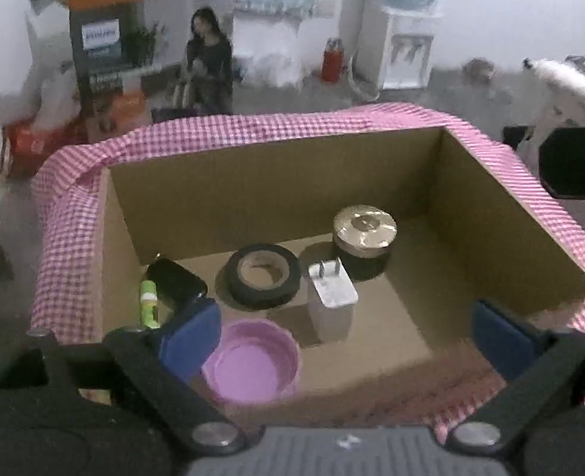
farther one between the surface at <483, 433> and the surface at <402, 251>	The surface at <402, 251>
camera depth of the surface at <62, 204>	449 mm
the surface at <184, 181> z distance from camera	361 mm
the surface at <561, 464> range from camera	47 mm
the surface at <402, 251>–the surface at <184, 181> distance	216 mm
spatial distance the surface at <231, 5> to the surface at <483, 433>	1187 mm
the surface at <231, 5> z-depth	1042 mm
